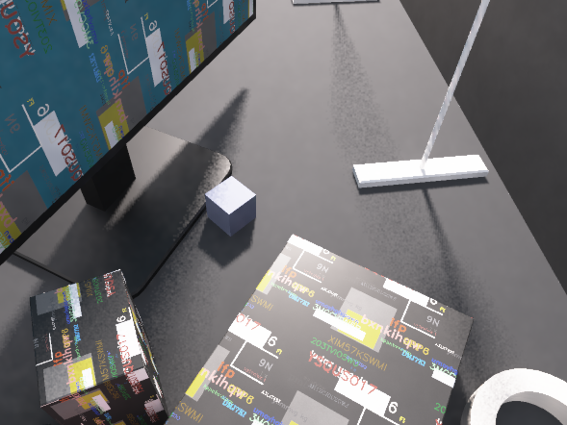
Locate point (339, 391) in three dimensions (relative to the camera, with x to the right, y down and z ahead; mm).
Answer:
(41, 131, 344)

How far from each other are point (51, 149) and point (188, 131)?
237 mm

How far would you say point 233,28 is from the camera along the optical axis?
0.596 meters

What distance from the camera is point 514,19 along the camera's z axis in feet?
2.737

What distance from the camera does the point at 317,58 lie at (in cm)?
72.4

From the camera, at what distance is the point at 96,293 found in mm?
317

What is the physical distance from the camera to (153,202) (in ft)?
1.681

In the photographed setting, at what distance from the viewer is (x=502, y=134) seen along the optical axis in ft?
2.930

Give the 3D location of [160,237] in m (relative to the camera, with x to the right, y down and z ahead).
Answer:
(-0.128, 0.025, 0.484)

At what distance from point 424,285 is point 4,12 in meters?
0.419

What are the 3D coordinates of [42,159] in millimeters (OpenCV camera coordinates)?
(-197, -44, 378)

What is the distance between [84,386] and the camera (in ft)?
0.912

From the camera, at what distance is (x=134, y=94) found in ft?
1.503

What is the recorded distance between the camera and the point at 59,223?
19.22 inches
